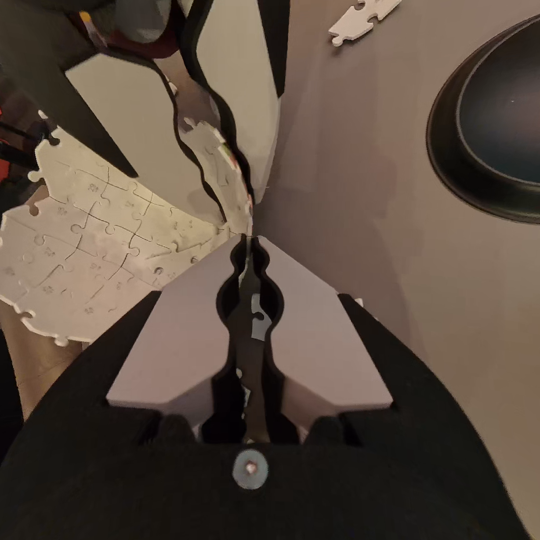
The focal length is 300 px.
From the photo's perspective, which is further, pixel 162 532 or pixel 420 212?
pixel 420 212

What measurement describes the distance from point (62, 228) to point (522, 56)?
23.5cm

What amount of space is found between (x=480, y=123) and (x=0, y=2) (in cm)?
16.6

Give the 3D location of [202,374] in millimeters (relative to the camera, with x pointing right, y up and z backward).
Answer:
(-17, -24, -69)

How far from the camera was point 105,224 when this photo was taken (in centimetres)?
18.0

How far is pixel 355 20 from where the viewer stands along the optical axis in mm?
167

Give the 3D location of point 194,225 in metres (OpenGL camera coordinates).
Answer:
(-0.050, 0.028, -0.184)

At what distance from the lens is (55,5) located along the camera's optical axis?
0.074m

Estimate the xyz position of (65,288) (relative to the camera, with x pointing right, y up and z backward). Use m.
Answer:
(-0.116, -0.010, -0.158)

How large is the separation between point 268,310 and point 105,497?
75 mm

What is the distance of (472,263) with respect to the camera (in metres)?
0.133

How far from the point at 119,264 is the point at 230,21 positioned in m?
0.143

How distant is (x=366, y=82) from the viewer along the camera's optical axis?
0.163 meters

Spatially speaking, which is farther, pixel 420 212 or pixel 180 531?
pixel 420 212

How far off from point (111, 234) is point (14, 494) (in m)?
0.159

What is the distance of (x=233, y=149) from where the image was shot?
0.133 meters

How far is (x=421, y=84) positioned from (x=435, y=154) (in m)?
0.040

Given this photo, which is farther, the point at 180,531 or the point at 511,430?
the point at 511,430

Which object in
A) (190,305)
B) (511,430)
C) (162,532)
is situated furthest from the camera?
(511,430)

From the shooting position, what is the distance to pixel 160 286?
0.604 feet

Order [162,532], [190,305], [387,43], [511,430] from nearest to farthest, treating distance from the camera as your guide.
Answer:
[162,532], [190,305], [511,430], [387,43]

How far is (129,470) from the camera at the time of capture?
0.048 m

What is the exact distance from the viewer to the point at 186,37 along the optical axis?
0.330ft
